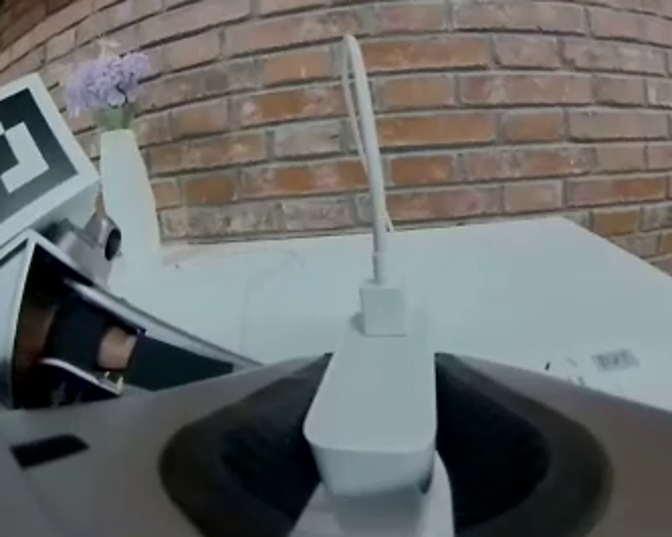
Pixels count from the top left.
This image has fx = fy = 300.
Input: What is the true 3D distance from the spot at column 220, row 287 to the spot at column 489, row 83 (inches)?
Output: 18.9 inches
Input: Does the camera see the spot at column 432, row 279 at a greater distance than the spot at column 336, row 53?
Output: No
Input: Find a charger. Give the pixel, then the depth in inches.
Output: column 374, row 398, 3.5 inches
